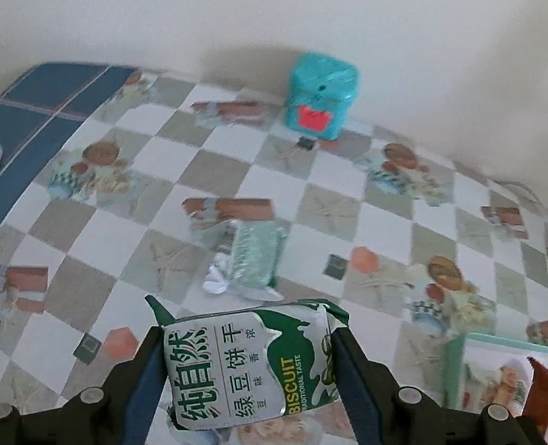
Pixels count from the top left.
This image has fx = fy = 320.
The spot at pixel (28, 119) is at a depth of 38.3cm.
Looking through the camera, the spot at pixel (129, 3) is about 38.0cm away.
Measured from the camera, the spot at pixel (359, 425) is 7.8cm away.
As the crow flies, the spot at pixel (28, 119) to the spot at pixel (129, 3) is 24.4cm.
